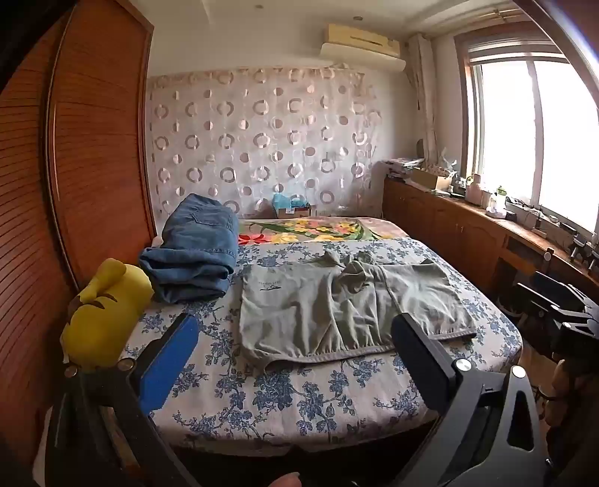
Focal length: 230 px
How far is the grey-green shorts at (x=344, y=311) from me, looking through this camera? (Unit: meters) 0.34
From the viewpoint of this shot, is point (x=166, y=169) under 3.7 m away? Yes.
So how far away from us is point (x=370, y=90) in this picture? (Unit: meters) 1.92
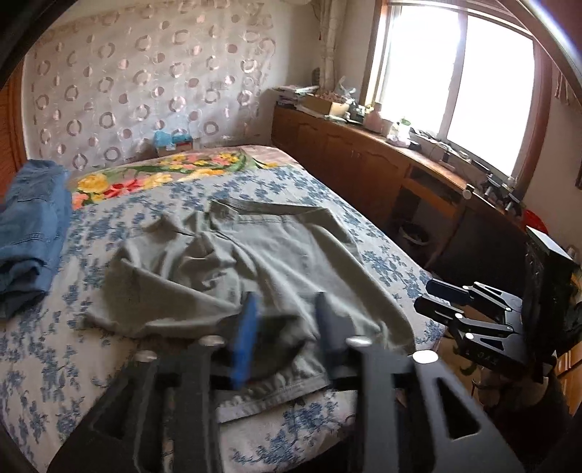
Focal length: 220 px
How far is the wooden sideboard at (x=382, y=171) from me, looking through this camera? (Unit: meters) 1.36
From the viewpoint of this shot, is point (x=156, y=247) under 0.5 m away? Yes.
So how far away from us is point (x=318, y=434) in this picture? (Unit: meters) 0.15
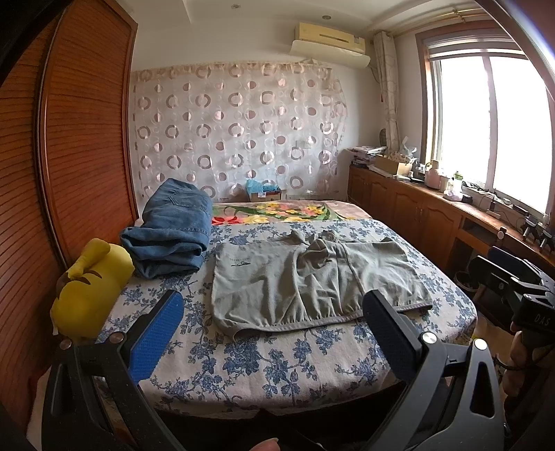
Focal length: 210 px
How far is the grey pants at (x=312, y=281) from me, looking through this camera? (Unit: meters) 0.36
From the viewpoint of this shot, is point (x=406, y=164) under 1.1 m away? No.
So how far away from us is point (x=141, y=177) in this picture? (Unit: meters) 2.04
